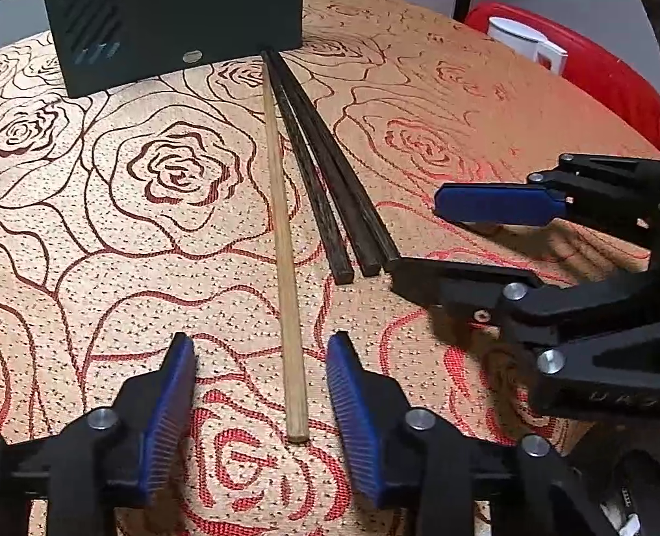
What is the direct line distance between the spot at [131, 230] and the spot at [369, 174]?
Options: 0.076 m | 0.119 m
0.119 m
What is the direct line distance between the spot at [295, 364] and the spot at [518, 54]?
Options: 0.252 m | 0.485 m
0.485 m
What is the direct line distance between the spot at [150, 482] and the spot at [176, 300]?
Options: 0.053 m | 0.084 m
0.084 m
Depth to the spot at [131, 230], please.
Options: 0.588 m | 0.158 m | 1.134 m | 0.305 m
0.158 m
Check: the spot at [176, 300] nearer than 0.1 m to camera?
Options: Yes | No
No
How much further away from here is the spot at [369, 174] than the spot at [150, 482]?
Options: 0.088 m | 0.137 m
0.137 m
